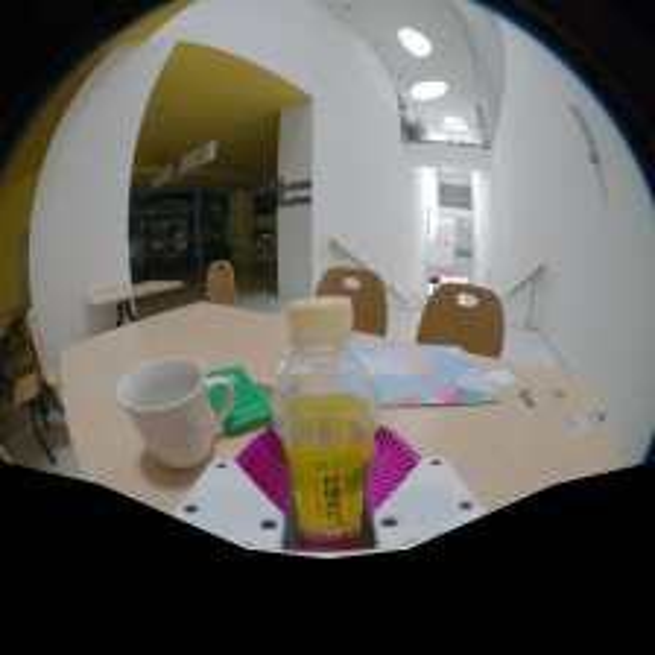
What's the range from the camera to the spot at pixel (135, 238)? Answer in metres. Number only.
=> 5.3
What's the camera depth reading for the spot at pixel (203, 223)? Answer in metres. Number only.
=> 6.9
Distance of the spot at pixel (536, 305) from the lens? Answer in metres. Number only.
=> 2.7
Of the spot at pixel (527, 232) and the spot at pixel (156, 223), which is a longer way from the camera?
=> spot at pixel (156, 223)
In this picture, how far from the camera is the spot at pixel (162, 141)? Answer in metres. Number only.
=> 2.7
Give an estimate of the distance between the spot at pixel (527, 232) and the spot at pixel (162, 141). Answer in metres. Number only.
=> 6.3
How far does the camera sit from the spot at pixel (404, 144)? Answer in metres. Number only.
=> 5.8
how far the spot at pixel (536, 305) from the spot at pixel (404, 144)
Answer in metres. Number only.
=> 5.9
